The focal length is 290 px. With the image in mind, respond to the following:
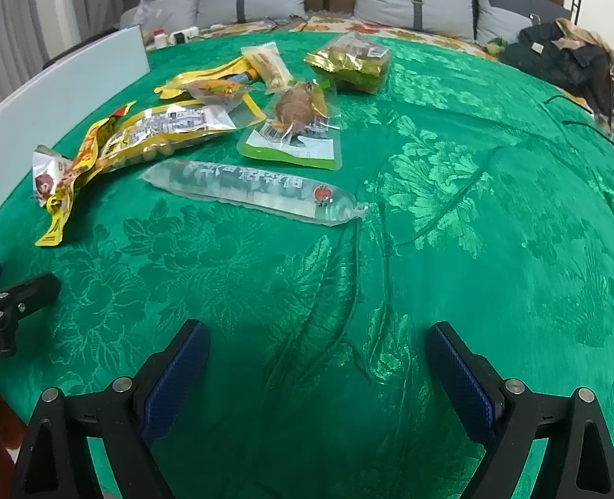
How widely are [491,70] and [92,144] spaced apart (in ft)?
2.00

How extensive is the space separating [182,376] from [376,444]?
75mm

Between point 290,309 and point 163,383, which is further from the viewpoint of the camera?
point 290,309

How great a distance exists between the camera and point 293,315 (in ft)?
0.40

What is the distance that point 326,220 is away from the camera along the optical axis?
151mm

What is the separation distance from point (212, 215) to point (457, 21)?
1.39m

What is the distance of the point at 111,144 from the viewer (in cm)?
18.3

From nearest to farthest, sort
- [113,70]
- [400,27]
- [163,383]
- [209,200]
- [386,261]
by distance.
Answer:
[163,383], [386,261], [209,200], [113,70], [400,27]

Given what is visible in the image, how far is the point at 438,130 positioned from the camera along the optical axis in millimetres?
216

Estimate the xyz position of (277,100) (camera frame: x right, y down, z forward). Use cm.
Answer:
(-2.6, -12.7, 22.2)

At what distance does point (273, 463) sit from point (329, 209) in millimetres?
120

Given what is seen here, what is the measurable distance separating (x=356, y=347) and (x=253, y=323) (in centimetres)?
4.5

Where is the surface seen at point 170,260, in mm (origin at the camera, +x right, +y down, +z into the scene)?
(-73, 6, 142)

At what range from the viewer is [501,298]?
0.12 m

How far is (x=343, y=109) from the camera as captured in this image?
0.24m

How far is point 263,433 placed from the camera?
93mm

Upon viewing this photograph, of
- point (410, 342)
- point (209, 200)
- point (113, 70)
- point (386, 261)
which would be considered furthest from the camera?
point (113, 70)

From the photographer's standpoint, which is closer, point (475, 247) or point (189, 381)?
point (189, 381)

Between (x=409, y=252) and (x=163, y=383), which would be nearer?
(x=163, y=383)

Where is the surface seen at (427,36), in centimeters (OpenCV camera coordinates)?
(47.1, -83.9, 83.9)

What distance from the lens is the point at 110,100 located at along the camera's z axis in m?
0.33

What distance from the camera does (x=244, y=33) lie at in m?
0.83

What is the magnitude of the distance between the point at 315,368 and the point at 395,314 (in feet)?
0.14
